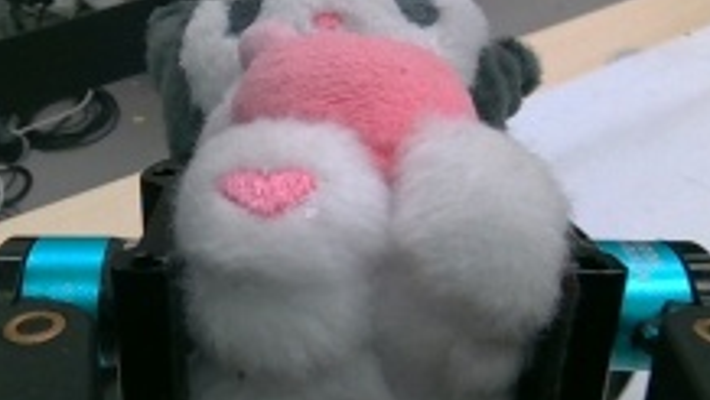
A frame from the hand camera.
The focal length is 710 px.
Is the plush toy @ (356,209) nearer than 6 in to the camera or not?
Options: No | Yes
Yes
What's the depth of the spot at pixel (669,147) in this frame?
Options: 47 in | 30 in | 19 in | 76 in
19 in
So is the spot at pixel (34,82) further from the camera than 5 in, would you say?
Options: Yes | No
Yes
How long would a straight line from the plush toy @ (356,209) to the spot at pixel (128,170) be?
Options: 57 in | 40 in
57 in
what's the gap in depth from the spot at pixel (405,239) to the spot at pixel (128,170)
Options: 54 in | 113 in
54 in
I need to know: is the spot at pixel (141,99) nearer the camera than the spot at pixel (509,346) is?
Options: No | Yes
No
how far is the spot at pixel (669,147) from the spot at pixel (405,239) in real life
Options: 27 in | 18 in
18 in
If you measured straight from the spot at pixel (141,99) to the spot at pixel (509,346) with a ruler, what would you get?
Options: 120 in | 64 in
64 in
